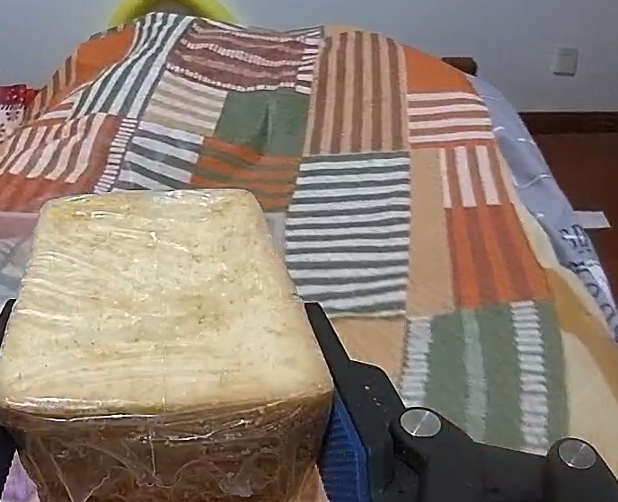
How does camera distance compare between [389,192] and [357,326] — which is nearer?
[357,326]

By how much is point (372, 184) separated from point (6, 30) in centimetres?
144.1

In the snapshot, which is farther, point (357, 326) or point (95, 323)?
point (357, 326)

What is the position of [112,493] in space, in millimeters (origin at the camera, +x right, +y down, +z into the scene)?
(-33, 46, 91)

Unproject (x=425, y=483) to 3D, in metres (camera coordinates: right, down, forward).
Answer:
(0.018, 0.033, 0.074)

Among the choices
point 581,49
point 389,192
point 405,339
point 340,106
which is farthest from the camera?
point 581,49

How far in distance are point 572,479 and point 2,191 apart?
592 millimetres

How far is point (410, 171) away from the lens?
58.1 cm

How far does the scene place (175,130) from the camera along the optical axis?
608 mm

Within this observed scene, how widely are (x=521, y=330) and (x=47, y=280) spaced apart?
0.960 ft

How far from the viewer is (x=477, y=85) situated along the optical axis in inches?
27.07

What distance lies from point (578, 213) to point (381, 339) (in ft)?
4.329

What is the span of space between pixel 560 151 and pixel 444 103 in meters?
1.250

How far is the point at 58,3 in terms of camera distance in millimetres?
1401

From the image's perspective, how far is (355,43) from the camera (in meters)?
0.756

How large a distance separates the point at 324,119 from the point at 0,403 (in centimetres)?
61.8

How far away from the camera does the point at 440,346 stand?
0.327 meters

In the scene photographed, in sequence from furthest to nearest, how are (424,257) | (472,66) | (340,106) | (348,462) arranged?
(472,66)
(340,106)
(424,257)
(348,462)

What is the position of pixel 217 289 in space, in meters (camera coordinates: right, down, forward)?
(-0.017, 0.007, 0.104)

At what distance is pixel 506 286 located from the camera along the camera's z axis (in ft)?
1.209

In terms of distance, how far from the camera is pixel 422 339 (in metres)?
0.338

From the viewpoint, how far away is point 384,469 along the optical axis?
0.259 ft

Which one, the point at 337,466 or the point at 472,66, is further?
the point at 472,66
